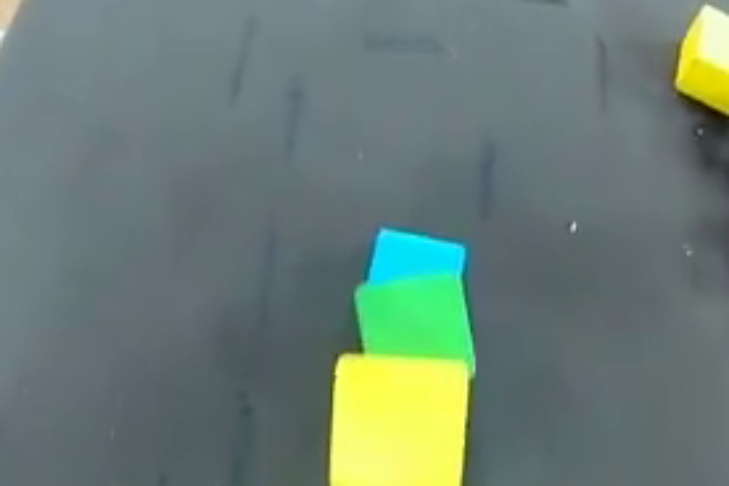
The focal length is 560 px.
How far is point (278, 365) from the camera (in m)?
0.22
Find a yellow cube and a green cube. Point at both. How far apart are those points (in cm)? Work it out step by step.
Yellow cube: at (397, 408), depth ≈ 12.5 cm
Green cube: at (416, 315), depth ≈ 15.3 cm
Offset across the image ≈ 2.2 cm
Depth offset = 15.3 - 12.5 = 2.8 cm
Straight-line distance = √(offset across the image² + depth offset²) = √(2.2² + 2.8²) = 3.6 cm
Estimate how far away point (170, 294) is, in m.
0.23
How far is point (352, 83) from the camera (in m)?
0.23
